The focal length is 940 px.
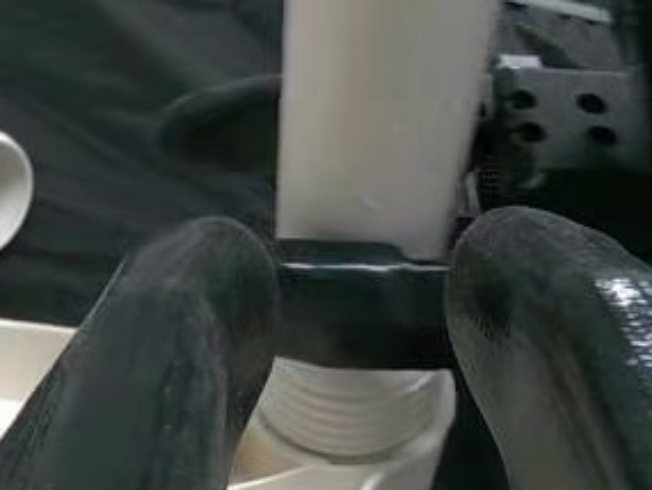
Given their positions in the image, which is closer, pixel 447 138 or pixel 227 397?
pixel 227 397

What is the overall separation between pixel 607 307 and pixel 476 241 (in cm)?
2.6

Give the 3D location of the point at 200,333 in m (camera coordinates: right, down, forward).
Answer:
(-0.010, 0.007, 0.073)

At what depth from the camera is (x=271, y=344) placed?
103 mm

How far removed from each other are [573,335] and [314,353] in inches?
5.18

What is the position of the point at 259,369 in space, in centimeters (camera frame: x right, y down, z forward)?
(-0.7, 1.3, 9.8)

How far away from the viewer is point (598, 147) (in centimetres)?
19.4

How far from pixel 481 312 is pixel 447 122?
8.6cm

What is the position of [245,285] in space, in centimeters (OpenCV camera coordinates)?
(-0.8, 0.4, 9.1)

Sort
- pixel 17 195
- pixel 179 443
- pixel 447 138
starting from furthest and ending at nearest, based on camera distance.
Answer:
pixel 17 195
pixel 447 138
pixel 179 443

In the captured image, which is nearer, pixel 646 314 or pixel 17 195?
pixel 646 314

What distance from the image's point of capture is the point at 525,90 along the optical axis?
0.20m

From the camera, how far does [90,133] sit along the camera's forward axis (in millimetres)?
339

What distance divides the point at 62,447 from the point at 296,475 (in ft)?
0.49

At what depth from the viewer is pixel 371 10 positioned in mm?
155

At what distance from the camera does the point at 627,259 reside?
0.257 ft

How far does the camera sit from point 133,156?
0.33 m

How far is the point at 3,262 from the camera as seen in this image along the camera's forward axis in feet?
0.94

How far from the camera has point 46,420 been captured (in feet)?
0.21

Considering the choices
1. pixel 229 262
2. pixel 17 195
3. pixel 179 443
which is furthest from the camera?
pixel 17 195

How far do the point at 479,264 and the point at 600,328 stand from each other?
0.082 ft

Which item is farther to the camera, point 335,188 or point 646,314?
point 335,188
